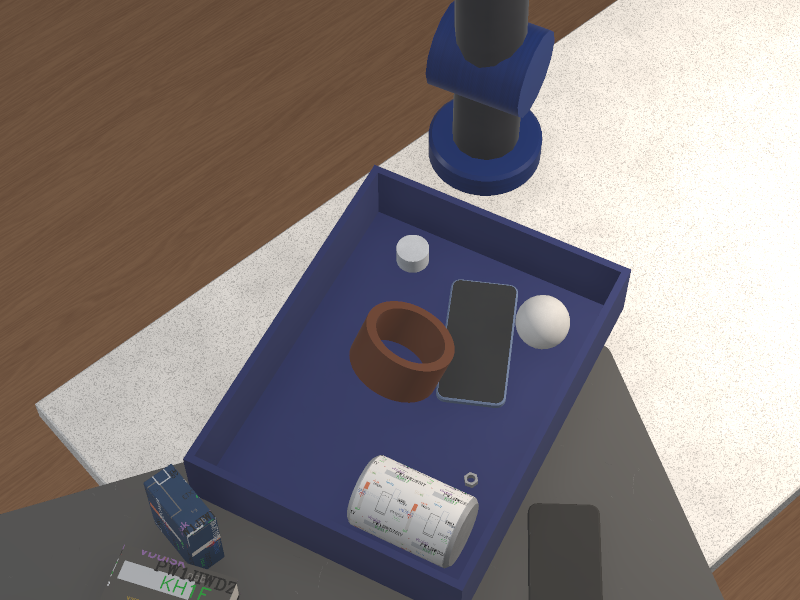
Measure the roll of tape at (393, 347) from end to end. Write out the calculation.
Real size ≈ 9.5 cm
Edges: (361, 328), (441, 375)
Apparent size = √((441 − 361)² + (375 − 328)²) = 93 px
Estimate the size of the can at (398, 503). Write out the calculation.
Real size ≈ 11.9 cm
Edges: (356, 484), (468, 536)
Apparent size = √((468 − 356)² + (536 − 484)²) = 123 px
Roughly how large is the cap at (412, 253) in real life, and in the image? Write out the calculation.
Real size ≈ 4.1 cm
Edges: (412, 235), (412, 272)
Apparent size = 272 − 235 = 37 px
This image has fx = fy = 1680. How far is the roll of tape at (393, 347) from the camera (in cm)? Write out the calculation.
Distance from the camera = focal length × real size / apparent size = 1680 × 9.5 / 93 = 171.6 cm
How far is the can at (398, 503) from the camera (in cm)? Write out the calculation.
Distance from the camera = focal length × real size / apparent size = 1680 × 11.9 / 123 = 162.5 cm
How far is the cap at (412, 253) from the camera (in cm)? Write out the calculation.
Distance from the camera = focal length × real size / apparent size = 1680 × 4.1 / 37 = 186.2 cm
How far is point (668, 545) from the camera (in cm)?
165.6
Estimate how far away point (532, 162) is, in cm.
187.3
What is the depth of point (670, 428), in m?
1.726
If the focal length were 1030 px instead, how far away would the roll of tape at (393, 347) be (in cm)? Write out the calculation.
Distance from the camera = focal length × real size / apparent size = 1030 × 9.5 / 93 = 105.2 cm
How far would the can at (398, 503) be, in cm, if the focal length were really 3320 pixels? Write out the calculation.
Distance from the camera = focal length × real size / apparent size = 3320 × 11.9 / 123 = 321.2 cm
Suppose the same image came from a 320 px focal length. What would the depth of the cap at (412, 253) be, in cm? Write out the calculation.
Distance from the camera = focal length × real size / apparent size = 320 × 4.1 / 37 = 35.5 cm
